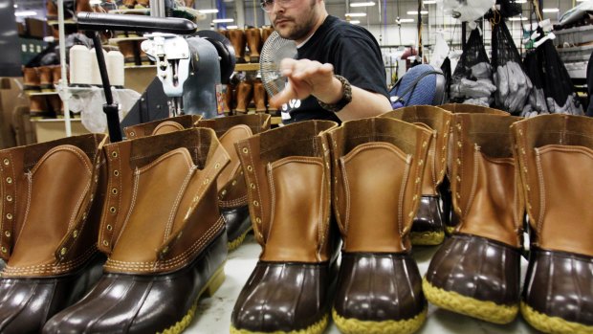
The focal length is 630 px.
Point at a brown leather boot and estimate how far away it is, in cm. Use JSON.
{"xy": [482, 225], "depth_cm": 85.8}
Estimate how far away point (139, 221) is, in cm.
85.9
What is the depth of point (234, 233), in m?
1.065
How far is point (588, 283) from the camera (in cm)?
74.7
